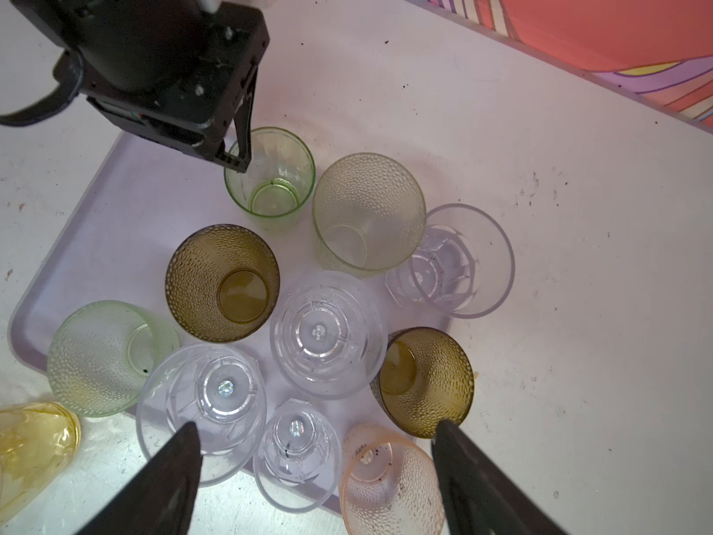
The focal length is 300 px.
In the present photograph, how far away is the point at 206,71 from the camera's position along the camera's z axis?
0.450 ft

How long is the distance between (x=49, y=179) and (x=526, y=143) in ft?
1.765

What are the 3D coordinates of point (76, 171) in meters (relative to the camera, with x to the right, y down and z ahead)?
(-0.291, -0.093, 0.273)

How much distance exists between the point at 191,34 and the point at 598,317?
44.9 centimetres

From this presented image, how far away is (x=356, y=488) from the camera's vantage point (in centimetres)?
21.5

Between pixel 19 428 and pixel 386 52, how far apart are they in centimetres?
49.1

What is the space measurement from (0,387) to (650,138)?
2.531 feet

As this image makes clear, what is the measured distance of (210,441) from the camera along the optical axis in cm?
21.1

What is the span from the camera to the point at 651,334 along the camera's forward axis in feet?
1.265

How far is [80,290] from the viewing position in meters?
0.255

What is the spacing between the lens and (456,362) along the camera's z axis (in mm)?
251

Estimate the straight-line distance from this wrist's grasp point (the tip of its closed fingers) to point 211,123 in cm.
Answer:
13.4

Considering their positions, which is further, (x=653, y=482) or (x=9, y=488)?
(x=653, y=482)

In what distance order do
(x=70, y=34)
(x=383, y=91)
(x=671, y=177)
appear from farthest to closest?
1. (x=671, y=177)
2. (x=383, y=91)
3. (x=70, y=34)

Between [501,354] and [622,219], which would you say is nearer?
[501,354]

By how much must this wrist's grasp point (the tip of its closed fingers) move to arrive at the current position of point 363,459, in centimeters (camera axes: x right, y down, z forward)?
(1.6, 7.9, 12.5)

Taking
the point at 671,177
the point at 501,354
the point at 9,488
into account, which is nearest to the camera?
the point at 9,488

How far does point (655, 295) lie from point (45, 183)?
2.228ft

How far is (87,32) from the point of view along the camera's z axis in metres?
0.105

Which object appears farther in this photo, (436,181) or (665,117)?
(665,117)

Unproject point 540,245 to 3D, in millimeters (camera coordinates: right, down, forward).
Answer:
(206, -24, 376)

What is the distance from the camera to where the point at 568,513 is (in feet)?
1.059

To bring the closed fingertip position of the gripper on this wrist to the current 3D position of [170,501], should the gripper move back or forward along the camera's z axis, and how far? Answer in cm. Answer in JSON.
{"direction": "back", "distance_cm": 2.8}

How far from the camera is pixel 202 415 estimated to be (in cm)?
23.4

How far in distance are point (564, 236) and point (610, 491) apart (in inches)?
9.72

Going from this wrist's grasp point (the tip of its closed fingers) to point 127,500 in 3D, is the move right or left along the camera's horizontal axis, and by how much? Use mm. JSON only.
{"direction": "left", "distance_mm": 35}

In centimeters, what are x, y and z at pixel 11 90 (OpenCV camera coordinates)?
(-36.9, -17.7, 27.1)
